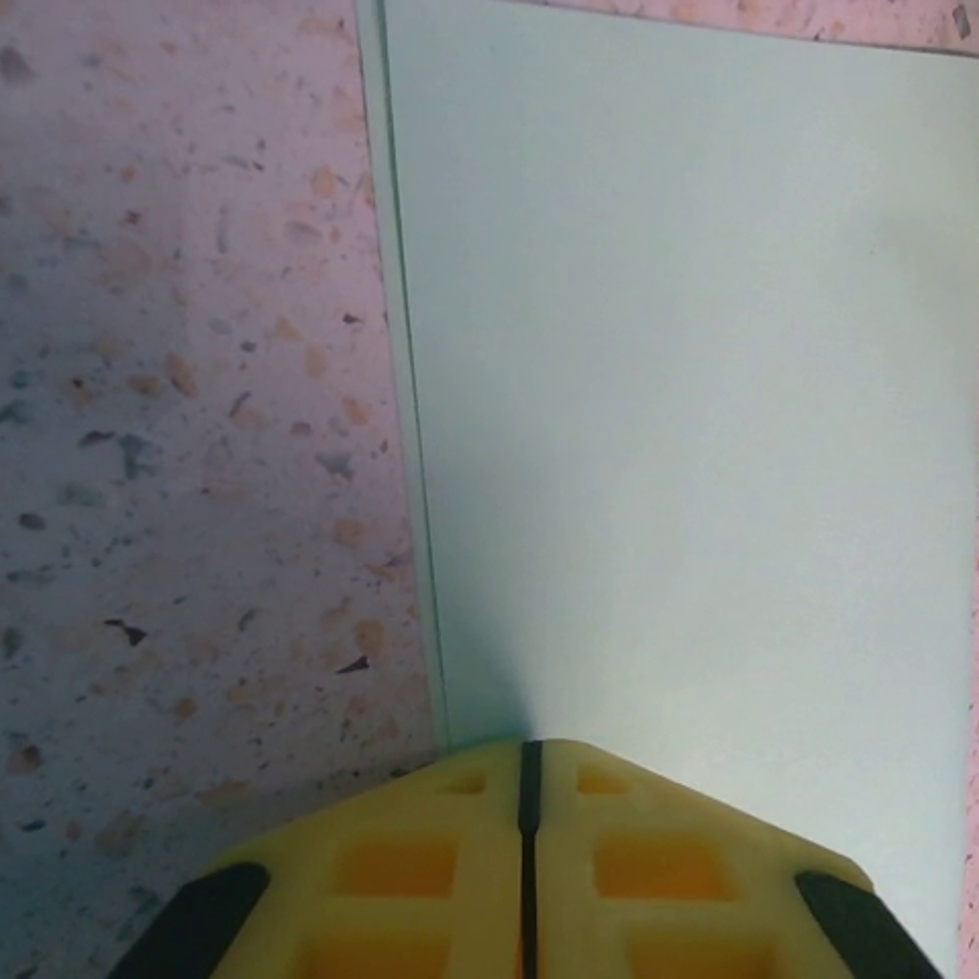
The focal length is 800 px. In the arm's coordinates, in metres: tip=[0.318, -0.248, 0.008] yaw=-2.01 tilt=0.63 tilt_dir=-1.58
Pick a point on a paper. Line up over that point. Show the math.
Paper: pixel (684, 249)
Spot straight below the gripper: (522, 774)
Offset right in the image ≈ 0.022 m
Offset up in the image ≈ 0.061 m
Image right, in the arm's axes = (cos(yaw), sin(yaw)) = (cos(-2.01), sin(-2.01)) = (-0.425, -0.905)
Image up, in the arm's axes = (-sin(yaw), cos(yaw)) = (0.905, -0.425)
Move = offset right × image right + offset up × image up = 0.022 × (-0.425, -0.905) + 0.061 × (0.905, -0.425) = (0.046, -0.046) m
Goal = tip + move = (0.318, -0.248) + (0.046, -0.046) = (0.364, -0.294) m
Distance to move = √(0.046² + (-0.046)²) = 0.065 m
Lined up before the move (within 0.02 m)? 0.065 ≥ 0.02, so no
